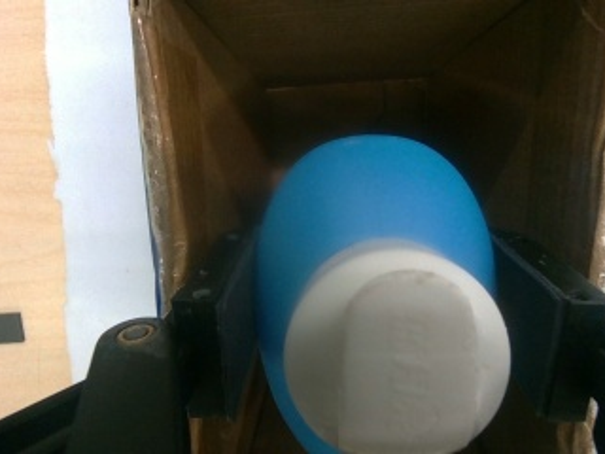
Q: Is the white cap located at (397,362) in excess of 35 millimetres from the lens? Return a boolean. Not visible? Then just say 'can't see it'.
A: true
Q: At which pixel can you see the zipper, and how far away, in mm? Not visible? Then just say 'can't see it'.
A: can't see it
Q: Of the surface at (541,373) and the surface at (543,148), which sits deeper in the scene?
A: the surface at (543,148)
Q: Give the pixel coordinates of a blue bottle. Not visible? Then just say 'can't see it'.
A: (365,216)
